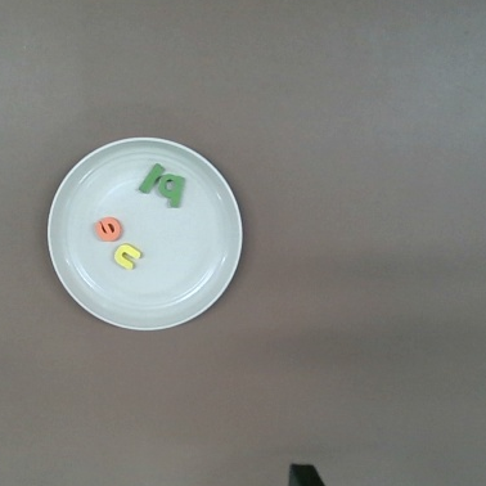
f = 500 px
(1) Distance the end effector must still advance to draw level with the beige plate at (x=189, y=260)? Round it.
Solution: The approach-axis offset between the TCP and the beige plate at (x=189, y=260) is 15 inches.
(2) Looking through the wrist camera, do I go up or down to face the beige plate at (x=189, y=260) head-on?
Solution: Going by the hand-eye camera, the hand must shift toward the beige plate at (x=189, y=260) up.
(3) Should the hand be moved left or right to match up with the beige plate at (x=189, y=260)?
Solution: For alignment with the beige plate at (x=189, y=260), the direction of travel is right.
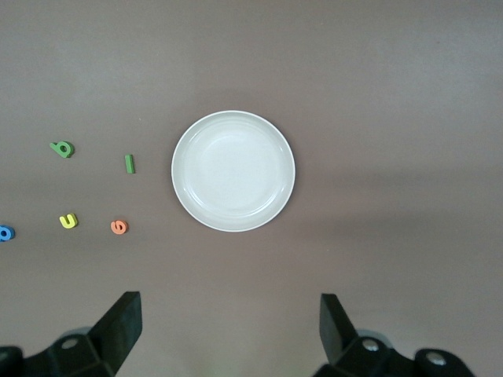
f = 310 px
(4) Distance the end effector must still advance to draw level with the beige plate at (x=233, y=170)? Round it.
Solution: The approach-axis offset between the TCP and the beige plate is 14 inches.
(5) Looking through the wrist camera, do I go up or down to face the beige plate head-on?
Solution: Going by the hand-eye camera, the hand must shift toward the beige plate up.
